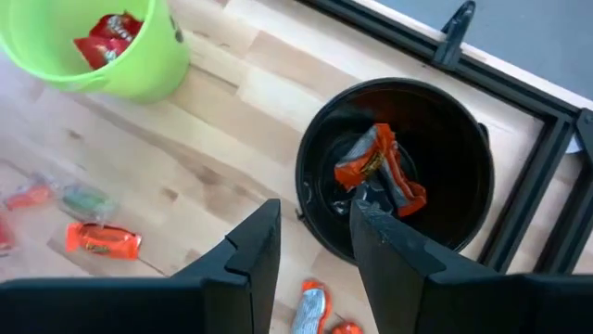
**Question:** Is pulling the orange wrapper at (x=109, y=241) to the left in the photo a way to move it away from the round black cup?
A: yes
B: no
**Answer:** A

**Question:** Were the wrist camera rolled upside down about its lens axis, would the round black cup show up to the right or left of the orange wrapper?
A: left
B: right
**Answer:** A

